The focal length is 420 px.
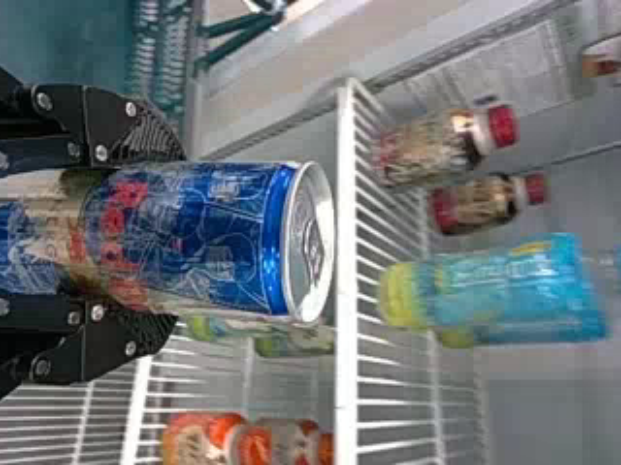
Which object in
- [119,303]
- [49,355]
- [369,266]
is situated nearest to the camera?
[49,355]

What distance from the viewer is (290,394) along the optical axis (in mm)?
707

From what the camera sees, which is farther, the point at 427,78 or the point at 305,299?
the point at 427,78

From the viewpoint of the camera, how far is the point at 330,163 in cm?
58.8

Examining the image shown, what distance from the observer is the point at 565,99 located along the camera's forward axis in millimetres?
458

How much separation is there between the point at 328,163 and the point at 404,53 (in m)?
0.21

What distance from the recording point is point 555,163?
0.58m

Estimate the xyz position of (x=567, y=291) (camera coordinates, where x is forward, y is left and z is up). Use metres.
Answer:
(0.291, -0.180, -0.042)

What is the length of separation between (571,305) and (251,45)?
15.40 inches

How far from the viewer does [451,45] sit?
1.297ft

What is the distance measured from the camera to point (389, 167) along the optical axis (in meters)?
0.41

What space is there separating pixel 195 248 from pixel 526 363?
55.0 cm

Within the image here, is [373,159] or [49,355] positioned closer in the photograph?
[49,355]

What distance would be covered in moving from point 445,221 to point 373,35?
0.782 ft

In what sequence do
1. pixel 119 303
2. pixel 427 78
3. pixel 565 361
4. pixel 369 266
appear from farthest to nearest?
pixel 565 361 > pixel 427 78 > pixel 369 266 > pixel 119 303

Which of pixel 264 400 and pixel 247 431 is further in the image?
pixel 264 400

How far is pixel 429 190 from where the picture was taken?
1.755 feet

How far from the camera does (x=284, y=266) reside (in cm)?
12.3

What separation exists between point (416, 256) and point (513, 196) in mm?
132

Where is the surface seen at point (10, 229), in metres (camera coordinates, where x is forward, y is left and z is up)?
(0.146, 0.104, 0.001)

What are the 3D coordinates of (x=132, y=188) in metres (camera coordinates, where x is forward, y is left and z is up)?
(0.138, 0.058, 0.014)

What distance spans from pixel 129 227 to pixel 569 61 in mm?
446

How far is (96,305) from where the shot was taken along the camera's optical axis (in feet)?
0.44
